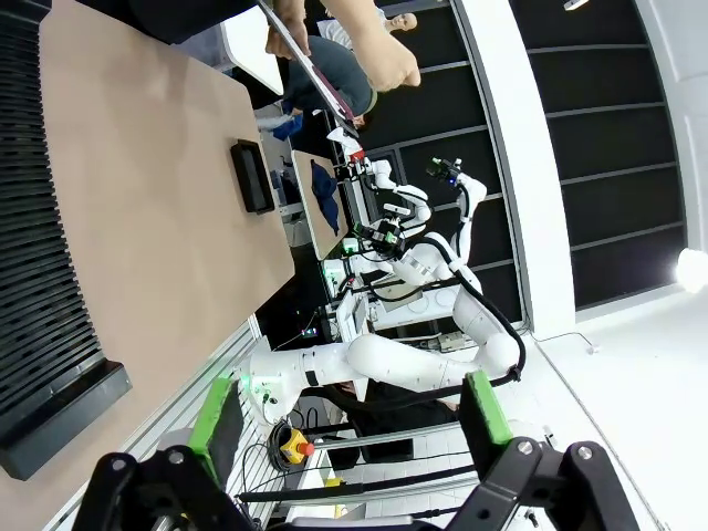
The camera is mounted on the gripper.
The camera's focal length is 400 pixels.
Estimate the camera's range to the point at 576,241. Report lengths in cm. Roughly 455.9cm
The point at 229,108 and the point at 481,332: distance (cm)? Roughly 87.7cm
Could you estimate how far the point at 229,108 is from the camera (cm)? Roughly 92.6cm
